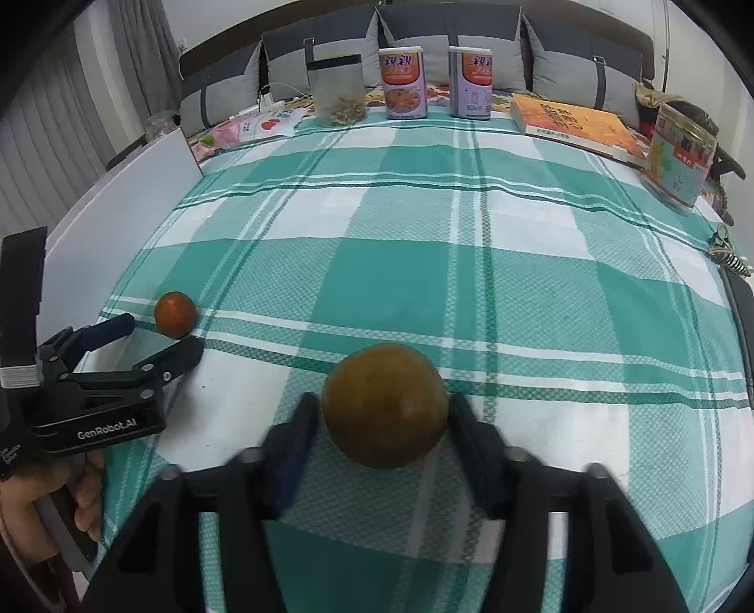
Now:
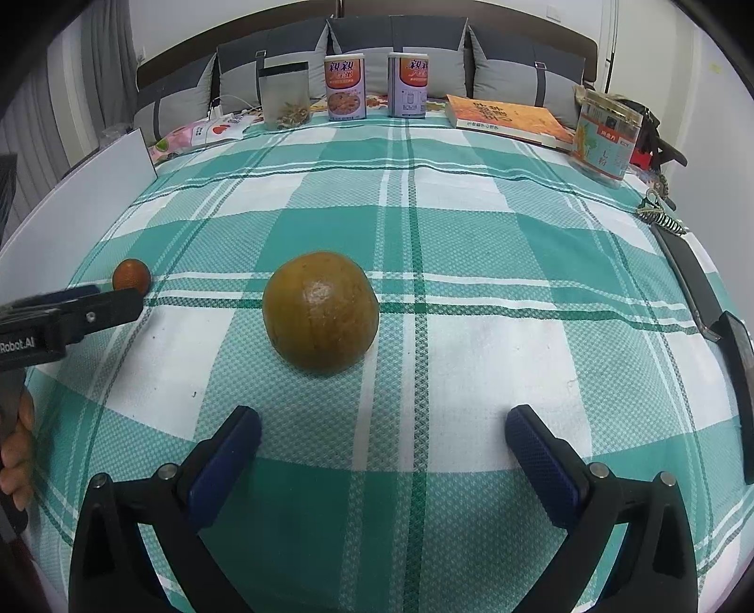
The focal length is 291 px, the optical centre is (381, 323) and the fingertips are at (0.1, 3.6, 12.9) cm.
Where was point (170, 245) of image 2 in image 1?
[217, 270]
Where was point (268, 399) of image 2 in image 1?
[326, 479]
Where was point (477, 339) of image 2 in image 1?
[543, 431]
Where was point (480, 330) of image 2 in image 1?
[548, 419]
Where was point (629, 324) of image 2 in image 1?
[688, 405]
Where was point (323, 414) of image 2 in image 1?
[381, 501]
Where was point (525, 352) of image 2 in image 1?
[587, 444]
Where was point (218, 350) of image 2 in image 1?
[273, 417]
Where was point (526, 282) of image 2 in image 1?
[600, 357]
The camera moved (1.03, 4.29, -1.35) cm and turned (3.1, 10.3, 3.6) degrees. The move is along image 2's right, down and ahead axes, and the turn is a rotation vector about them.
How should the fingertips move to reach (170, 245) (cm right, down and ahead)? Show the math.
Match in image 1: (217, 270)
Lens distortion: too large to triangulate
Estimated depth ≈ 19.0 cm
Right of the camera ≈ -17.7 cm
Down from the camera ≈ -6.6 cm
From the fingertips = (right, down, depth) − fingertips = (-17.7, -6.6, 19.0) − (0.1, 3.6, 12.9) = (-17.8, -10.2, 6.1) cm
Would the fingertips close on that exact spot? no
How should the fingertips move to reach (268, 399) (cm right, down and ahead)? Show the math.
Match in image 1: (326, 479)
Lens distortion: too large to triangulate
Estimated depth ≈ 11.5 cm
Right of the camera ≈ -4.9 cm
Down from the camera ≈ 3.2 cm
From the fingertips = (right, down, depth) − fingertips = (-4.9, 3.2, 11.5) − (0.1, 3.6, 12.9) = (-5.0, -0.4, -1.4) cm
Would the fingertips close on that exact spot? maybe
